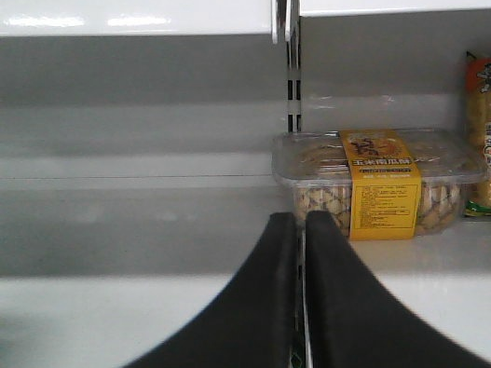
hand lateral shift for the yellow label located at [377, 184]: 8.8 cm to the right.
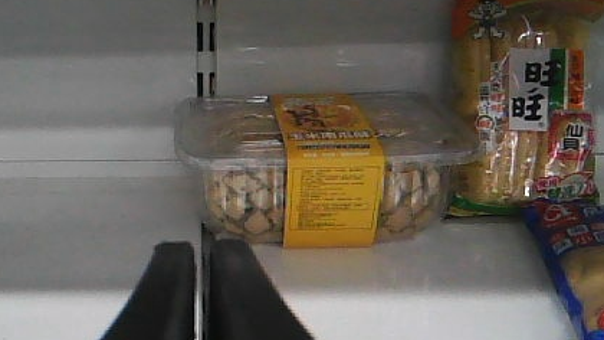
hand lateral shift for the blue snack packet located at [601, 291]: 26.4 cm to the right.
